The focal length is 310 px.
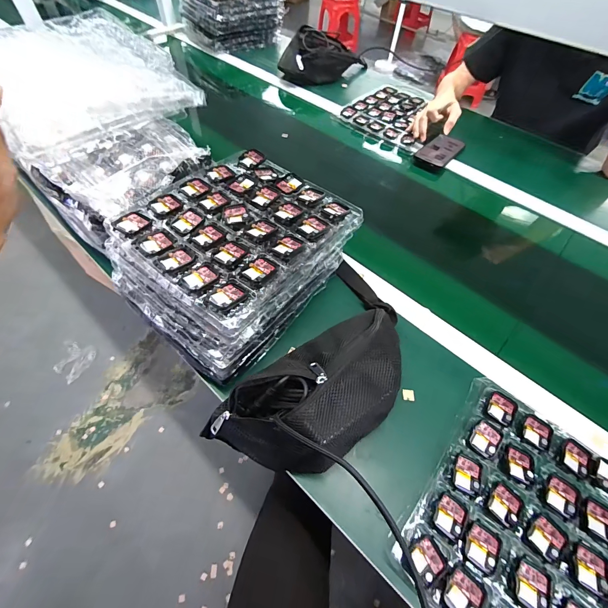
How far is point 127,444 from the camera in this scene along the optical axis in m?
1.05

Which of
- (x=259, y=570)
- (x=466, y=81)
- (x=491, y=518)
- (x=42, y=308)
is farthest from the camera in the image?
(x=42, y=308)

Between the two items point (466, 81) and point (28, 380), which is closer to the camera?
point (466, 81)

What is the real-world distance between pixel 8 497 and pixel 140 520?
41.4 cm

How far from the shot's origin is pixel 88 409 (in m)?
1.10

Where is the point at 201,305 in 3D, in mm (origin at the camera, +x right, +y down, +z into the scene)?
(-126, 2, 387)

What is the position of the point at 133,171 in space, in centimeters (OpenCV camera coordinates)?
(-30.0, -23.4, 55.5)

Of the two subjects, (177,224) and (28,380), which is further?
(28,380)

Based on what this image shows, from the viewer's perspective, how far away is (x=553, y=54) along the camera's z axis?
0.84 m

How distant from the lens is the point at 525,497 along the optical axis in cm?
39.2

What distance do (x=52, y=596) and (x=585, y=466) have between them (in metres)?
1.25

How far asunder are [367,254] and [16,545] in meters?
1.27

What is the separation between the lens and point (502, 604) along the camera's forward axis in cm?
34.1

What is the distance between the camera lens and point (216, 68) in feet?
3.79

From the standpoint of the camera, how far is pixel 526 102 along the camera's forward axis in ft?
3.07

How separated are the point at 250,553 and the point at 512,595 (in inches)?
15.14

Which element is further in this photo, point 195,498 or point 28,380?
point 28,380

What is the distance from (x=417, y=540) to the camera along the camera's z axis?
0.36 metres

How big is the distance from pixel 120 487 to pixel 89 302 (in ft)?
2.39

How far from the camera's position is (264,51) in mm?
1151

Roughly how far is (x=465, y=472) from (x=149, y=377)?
1.11 m

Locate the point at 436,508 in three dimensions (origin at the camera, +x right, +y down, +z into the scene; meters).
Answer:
(0.158, 0.244, 0.376)

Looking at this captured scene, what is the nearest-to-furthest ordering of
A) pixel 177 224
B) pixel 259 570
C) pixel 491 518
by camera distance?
pixel 491 518 → pixel 177 224 → pixel 259 570
